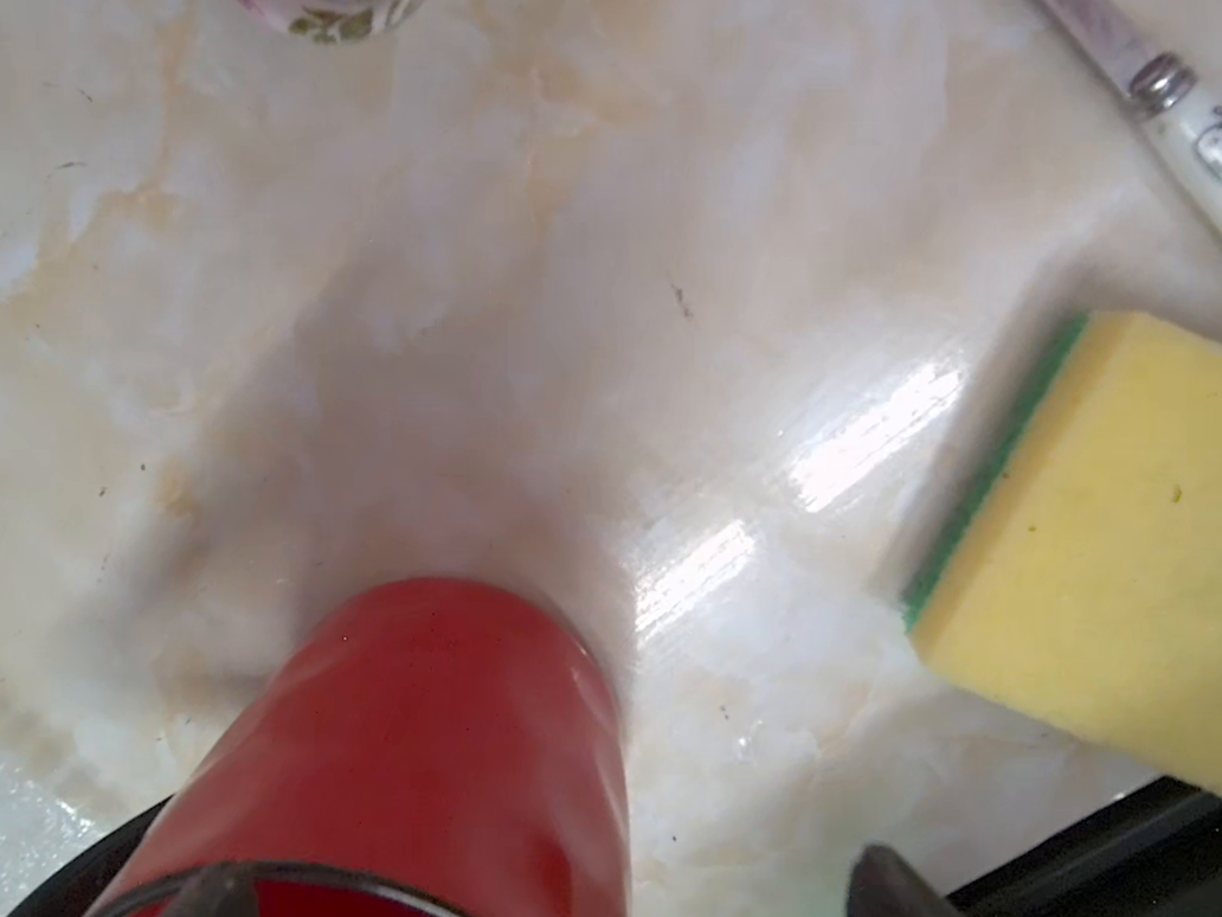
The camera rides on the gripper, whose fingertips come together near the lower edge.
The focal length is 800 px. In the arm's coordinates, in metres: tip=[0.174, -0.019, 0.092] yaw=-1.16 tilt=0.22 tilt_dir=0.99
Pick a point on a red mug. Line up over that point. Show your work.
Red mug: at (428, 750)
Where the gripper would land: (609, 579)
Gap right in the image ≈ -0.026 m
Gap up in the image ≈ -0.004 m
Image right, in the arm's axes = (cos(yaw), sin(yaw)) = (cos(-1.16), sin(-1.16)) = (0.399, -0.917)
Image up, in the arm's axes = (-sin(yaw), cos(yaw)) = (0.917, 0.399)
Move = gap right * image right + gap up * image up = -0.026 * (0.399, -0.917) + (-0.004) * (0.917, 0.399) = (-0.014, 0.022) m
Target = tip + move = (0.174, -0.019) + (-0.014, 0.022) = (0.160, 0.003) m
Length of the move = sqrt((-0.014)^2 + 0.022^2) = 0.026 m
Lined up before the move (within 0.02 m)? 0.026 >= 0.02, so no
